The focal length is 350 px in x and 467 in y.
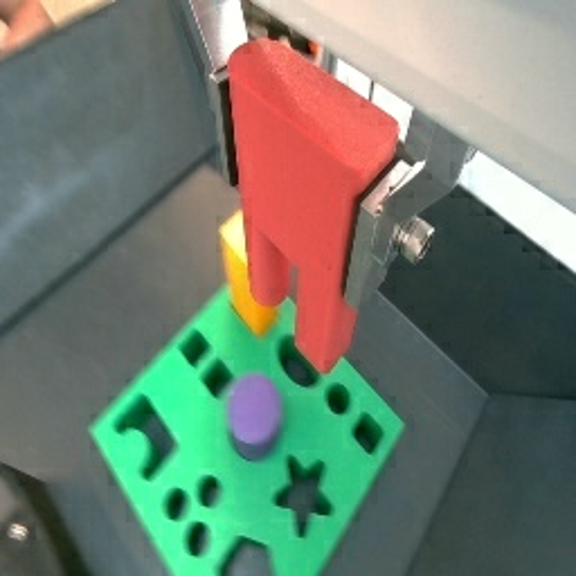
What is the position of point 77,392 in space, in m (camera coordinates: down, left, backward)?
(0.095, 0.246, -0.421)

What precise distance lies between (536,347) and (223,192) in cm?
44.0

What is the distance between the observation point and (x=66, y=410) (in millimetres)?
412

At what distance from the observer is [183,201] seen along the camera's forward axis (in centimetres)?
55.0

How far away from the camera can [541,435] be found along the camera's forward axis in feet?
1.179

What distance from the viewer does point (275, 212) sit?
142 mm

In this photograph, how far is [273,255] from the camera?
17.1 cm

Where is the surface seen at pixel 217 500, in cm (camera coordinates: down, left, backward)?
(16.2, 6.5, -35.4)

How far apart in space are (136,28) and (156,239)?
0.243 m

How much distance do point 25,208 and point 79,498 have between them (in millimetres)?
289

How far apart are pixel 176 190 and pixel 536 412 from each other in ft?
1.732

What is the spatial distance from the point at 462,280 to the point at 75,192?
51.2 cm

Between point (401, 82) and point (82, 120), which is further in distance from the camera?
point (82, 120)

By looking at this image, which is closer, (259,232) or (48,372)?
(259,232)

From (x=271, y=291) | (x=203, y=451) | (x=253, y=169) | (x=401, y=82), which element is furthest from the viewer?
(x=203, y=451)

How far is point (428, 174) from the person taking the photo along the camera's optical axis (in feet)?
0.309

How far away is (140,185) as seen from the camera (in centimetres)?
53.2

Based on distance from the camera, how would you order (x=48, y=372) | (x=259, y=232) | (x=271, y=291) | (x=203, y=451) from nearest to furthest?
(x=259, y=232) → (x=271, y=291) → (x=203, y=451) → (x=48, y=372)

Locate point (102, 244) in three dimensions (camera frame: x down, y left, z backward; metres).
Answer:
(-0.048, 0.260, -0.507)

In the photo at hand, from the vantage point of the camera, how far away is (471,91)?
0.065 m

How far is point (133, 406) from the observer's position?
372 mm

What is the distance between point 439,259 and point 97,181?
18.42 inches

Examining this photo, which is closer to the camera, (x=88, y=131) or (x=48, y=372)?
(x=48, y=372)
